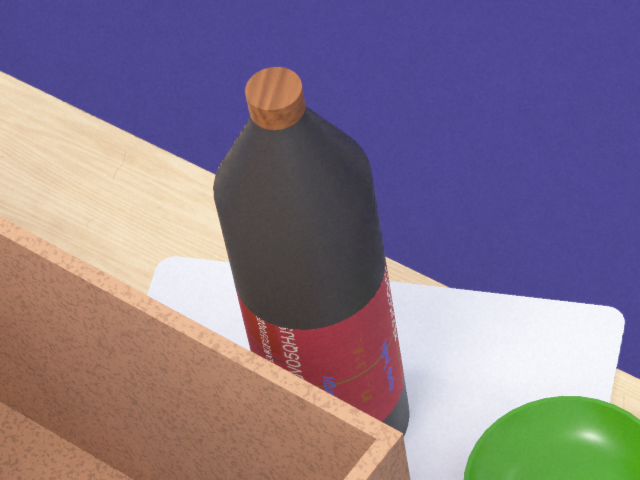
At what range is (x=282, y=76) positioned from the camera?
1292 millimetres

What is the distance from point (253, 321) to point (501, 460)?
0.191 meters

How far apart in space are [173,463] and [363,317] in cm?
15.5

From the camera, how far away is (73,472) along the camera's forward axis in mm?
1526

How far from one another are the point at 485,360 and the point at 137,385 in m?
0.252

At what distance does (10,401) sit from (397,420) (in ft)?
0.819

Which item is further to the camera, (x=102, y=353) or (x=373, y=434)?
(x=102, y=353)

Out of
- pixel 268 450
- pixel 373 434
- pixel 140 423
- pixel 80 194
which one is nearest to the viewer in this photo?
pixel 373 434

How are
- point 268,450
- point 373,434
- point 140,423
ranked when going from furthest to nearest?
point 140,423 → point 268,450 → point 373,434

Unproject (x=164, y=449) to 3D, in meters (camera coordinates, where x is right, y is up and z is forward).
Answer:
(-0.092, -0.123, 1.449)

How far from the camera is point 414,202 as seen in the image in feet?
8.117

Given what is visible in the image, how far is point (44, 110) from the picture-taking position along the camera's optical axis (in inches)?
67.80

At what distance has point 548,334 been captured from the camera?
155.1cm

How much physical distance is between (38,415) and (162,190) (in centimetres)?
20.2

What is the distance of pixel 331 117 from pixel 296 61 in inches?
3.55

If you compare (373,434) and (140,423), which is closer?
(373,434)

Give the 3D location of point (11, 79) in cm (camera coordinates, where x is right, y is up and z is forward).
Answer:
(-21.9, 11.4, 174.4)

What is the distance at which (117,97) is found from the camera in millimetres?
2609

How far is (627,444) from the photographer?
148.1 cm

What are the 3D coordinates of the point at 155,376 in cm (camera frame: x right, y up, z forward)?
(-9.2, -7.6, 137.7)

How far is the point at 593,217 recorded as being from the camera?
2436mm

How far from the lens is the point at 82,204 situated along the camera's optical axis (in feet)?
5.464

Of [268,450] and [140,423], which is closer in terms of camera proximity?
[268,450]
